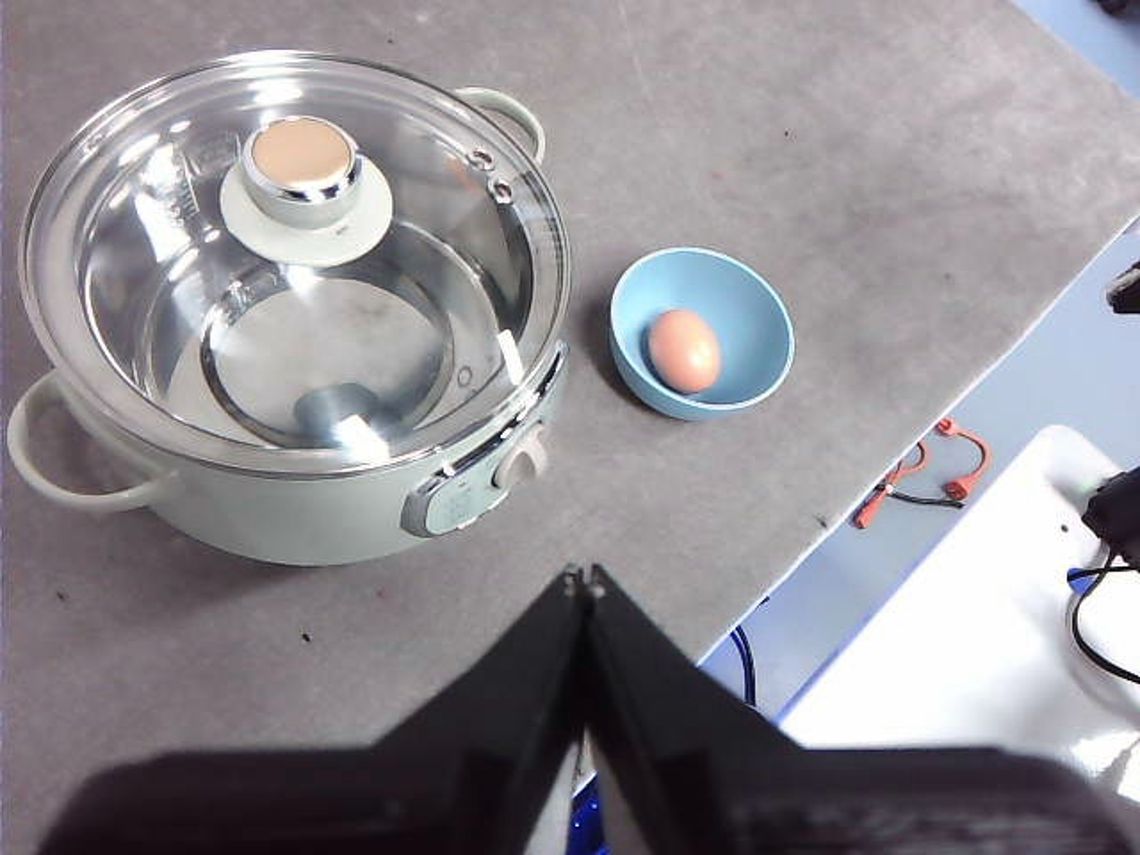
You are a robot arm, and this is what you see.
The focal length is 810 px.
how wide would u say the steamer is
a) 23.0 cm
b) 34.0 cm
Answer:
a)
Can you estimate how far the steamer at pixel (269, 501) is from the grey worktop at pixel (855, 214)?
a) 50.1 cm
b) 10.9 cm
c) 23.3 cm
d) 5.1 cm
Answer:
a)
